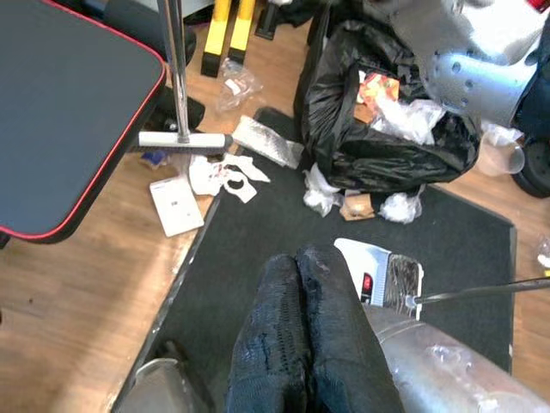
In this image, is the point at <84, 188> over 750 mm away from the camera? No
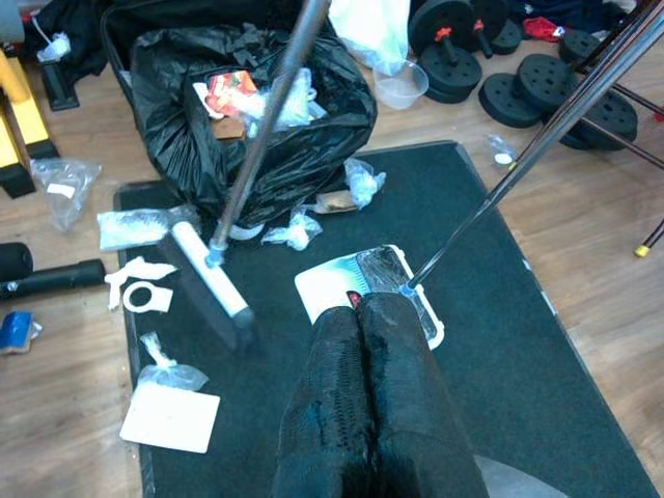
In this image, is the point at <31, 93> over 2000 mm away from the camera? No
